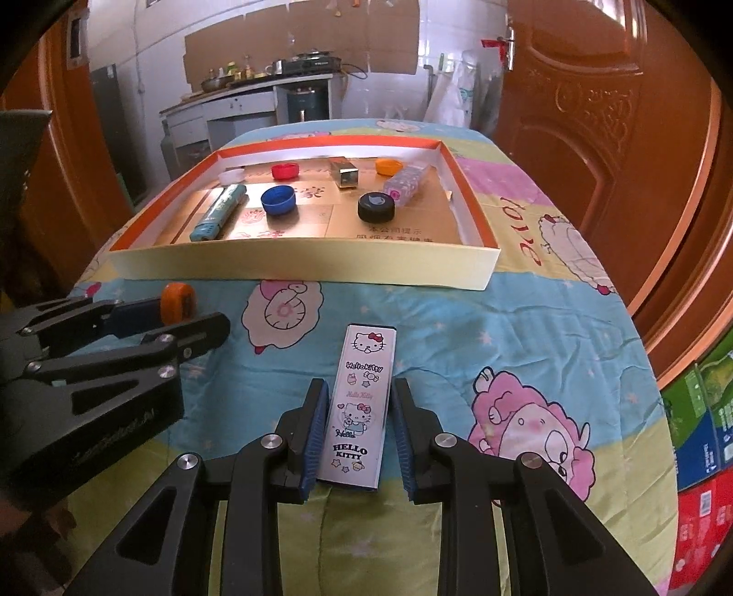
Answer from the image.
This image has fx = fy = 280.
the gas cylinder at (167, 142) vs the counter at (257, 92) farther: gas cylinder
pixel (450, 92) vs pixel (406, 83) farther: pixel (406, 83)
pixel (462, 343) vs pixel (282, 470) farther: pixel (462, 343)
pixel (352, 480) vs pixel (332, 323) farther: pixel (332, 323)
